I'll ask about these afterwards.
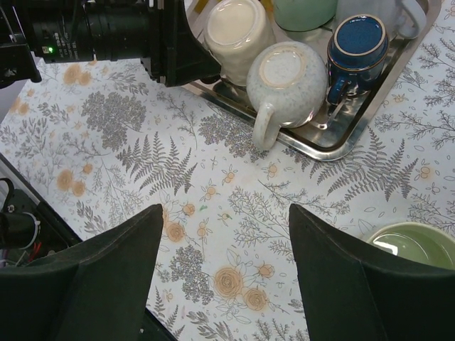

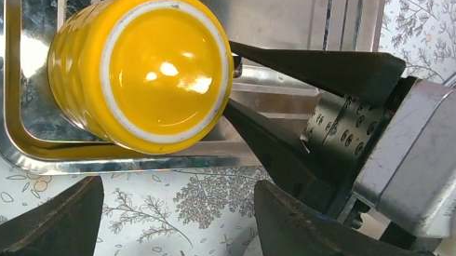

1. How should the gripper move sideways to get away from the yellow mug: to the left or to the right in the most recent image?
right
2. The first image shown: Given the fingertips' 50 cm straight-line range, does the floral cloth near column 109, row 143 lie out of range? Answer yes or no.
No
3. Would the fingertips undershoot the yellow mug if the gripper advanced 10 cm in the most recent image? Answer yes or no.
No
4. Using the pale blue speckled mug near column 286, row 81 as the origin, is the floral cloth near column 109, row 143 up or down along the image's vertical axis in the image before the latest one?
down
